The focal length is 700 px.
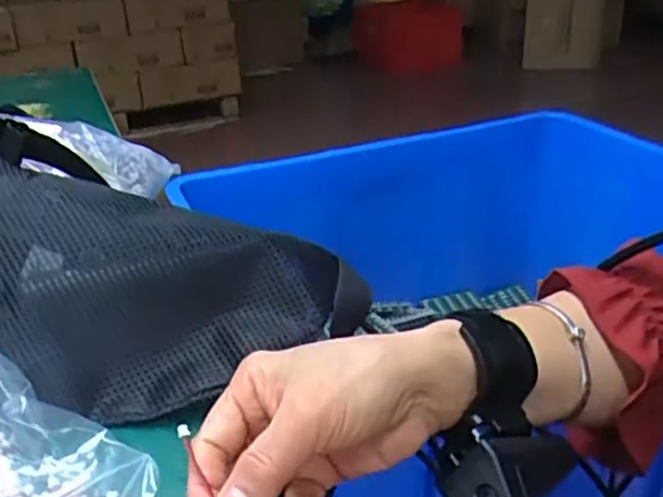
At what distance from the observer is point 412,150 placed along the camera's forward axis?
947 mm

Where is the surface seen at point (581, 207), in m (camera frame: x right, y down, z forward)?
(0.356, -0.059, 1.023)

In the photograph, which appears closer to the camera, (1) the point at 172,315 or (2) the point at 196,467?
(2) the point at 196,467

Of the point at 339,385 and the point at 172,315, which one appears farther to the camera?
the point at 172,315

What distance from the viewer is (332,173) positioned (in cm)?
92.0

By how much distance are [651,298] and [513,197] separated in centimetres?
65.7

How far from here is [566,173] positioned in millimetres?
990

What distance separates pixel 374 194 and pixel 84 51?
2.104 meters

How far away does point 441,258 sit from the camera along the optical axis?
1071mm

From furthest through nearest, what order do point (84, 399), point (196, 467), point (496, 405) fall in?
point (84, 399), point (496, 405), point (196, 467)

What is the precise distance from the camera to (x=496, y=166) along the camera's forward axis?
3.238ft

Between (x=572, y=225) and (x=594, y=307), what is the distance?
0.718 meters

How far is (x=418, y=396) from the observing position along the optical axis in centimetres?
31.0

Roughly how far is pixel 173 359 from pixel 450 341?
0.521 feet

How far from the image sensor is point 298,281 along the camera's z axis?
16.58 inches

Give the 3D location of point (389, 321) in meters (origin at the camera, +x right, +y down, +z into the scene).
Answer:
(0.079, 0.100, 0.970)

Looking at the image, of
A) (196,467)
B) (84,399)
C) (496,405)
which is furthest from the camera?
(84,399)

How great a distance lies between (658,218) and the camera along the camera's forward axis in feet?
3.413

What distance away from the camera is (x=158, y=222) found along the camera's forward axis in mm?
418

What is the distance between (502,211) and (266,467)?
2.648ft

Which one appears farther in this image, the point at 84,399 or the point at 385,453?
the point at 84,399

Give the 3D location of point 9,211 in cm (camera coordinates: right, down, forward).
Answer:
(-19.6, -2.3, 41.9)

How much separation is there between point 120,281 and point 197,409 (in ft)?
0.278
